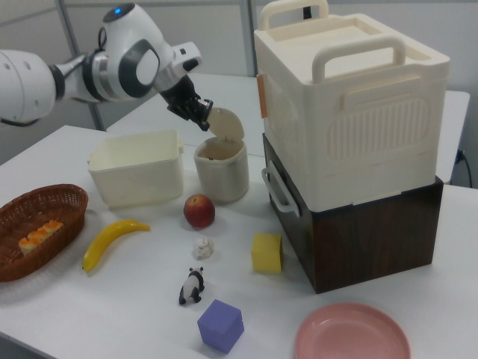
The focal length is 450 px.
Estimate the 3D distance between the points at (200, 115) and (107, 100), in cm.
25.5
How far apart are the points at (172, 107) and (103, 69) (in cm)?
26.5
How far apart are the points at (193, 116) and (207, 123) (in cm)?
5.1
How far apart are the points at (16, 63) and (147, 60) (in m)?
0.27
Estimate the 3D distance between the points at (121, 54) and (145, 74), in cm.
5.5
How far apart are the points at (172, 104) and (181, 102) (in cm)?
2.1
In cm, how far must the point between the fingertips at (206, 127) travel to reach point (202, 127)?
1.9
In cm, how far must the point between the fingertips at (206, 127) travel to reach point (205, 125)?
2.3
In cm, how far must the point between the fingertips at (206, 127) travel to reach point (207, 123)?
2.3
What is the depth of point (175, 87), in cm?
97.2
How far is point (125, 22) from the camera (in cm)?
83.1
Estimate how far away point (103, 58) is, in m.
0.84
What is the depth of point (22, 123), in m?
0.67
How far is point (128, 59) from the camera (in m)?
0.82
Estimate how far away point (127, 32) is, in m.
0.83
